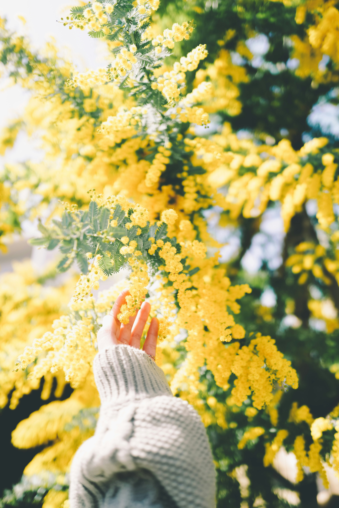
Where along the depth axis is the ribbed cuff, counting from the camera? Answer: 414 mm
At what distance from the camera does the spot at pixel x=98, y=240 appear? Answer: 436 mm
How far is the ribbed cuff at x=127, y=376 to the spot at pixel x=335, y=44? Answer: 678 mm
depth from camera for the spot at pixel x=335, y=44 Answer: 583 mm
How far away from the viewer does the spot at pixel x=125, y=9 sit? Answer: 470 mm
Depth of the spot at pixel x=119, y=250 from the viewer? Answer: 466 mm
